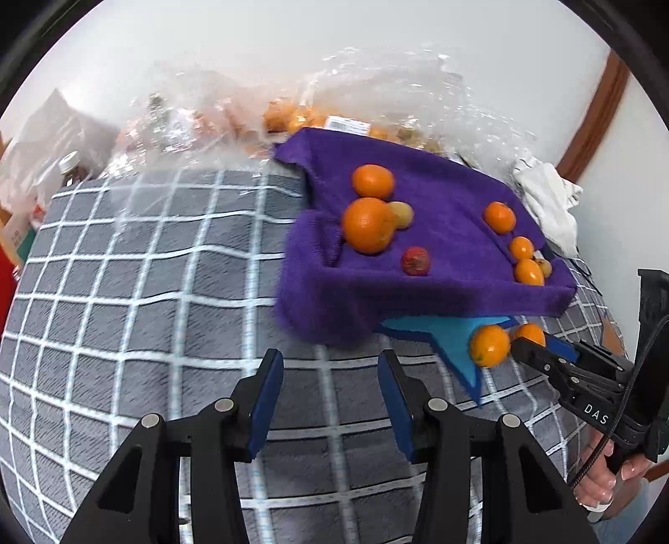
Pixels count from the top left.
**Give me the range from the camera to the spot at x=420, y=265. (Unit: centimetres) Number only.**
18.1

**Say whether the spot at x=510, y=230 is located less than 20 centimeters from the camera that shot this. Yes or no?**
No

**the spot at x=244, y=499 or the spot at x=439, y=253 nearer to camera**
spot at x=244, y=499

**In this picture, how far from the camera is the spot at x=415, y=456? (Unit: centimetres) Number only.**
6.2

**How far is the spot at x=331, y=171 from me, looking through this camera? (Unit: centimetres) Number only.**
24.7

